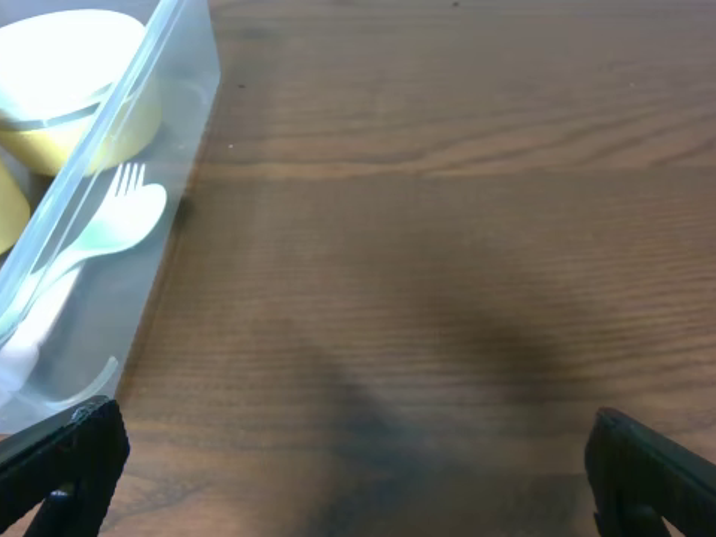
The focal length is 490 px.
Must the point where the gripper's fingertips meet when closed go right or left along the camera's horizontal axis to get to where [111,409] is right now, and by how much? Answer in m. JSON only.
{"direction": "left", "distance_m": 0.047}

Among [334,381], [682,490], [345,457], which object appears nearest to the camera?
[682,490]

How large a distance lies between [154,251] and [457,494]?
0.197 m

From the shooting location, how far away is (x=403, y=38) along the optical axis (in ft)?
1.361

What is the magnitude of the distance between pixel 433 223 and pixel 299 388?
4.86 inches

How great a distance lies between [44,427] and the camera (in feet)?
0.264

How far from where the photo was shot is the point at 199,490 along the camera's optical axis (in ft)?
0.645

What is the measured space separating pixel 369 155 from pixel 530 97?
0.133 m

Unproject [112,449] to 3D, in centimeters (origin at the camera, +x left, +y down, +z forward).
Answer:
(4.9, 3.6, 9.5)

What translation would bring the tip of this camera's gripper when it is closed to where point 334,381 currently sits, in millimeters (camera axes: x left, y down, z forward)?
(9, 17, 129)

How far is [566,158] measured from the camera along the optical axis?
31.1 centimetres

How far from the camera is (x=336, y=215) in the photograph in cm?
28.8

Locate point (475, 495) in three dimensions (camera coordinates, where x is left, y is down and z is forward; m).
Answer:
(-0.046, 0.090, 0.192)

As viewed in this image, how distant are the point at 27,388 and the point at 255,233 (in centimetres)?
13.8

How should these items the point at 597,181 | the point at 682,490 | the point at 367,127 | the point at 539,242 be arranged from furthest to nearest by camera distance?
1. the point at 367,127
2. the point at 597,181
3. the point at 539,242
4. the point at 682,490

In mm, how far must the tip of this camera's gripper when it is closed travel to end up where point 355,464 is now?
116

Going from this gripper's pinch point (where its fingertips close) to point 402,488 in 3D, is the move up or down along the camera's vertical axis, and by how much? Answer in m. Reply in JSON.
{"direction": "down", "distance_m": 0.054}

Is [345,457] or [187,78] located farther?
[187,78]

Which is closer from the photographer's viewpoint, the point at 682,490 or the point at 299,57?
the point at 682,490

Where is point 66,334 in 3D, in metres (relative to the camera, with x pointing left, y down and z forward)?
(0.121, 0.028, 0.197)

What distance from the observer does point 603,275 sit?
0.254 m

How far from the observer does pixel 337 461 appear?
0.202 metres

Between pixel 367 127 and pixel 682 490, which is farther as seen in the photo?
pixel 367 127

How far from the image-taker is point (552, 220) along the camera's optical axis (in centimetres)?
27.9

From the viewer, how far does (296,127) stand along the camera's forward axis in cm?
34.3

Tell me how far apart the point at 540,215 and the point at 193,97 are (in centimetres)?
23.4

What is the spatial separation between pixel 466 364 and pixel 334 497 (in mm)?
83
